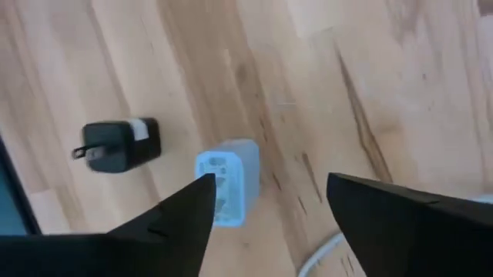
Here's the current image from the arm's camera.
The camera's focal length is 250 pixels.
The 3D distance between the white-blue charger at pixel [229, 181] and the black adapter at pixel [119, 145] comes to 7 centimeters.
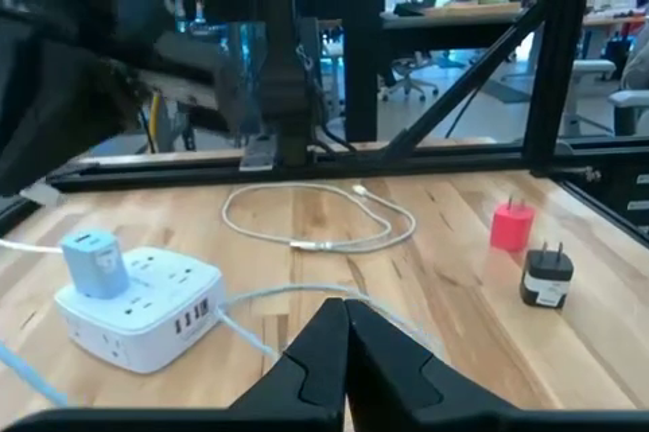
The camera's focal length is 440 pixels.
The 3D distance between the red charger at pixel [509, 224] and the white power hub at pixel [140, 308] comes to 36 centimeters.
